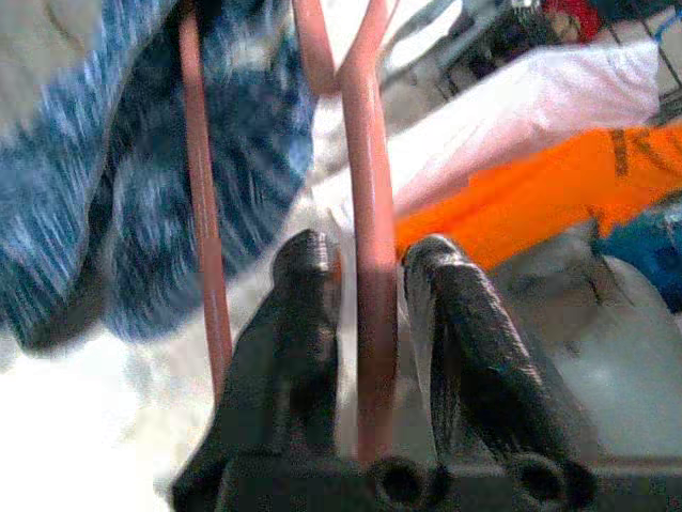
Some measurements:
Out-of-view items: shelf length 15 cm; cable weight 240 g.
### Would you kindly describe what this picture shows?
A dark two-fingered gripper is positioned around a pinkish bar, with blue, white and orange fabric around it.

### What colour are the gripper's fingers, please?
Black or dark grey

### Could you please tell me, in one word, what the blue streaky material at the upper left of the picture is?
Fabric

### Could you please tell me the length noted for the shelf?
The shelf's noted length is 15 cm.

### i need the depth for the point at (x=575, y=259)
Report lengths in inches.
Depth: 39.7in.

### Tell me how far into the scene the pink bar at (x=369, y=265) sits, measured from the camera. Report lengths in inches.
I'd say 3.2in.

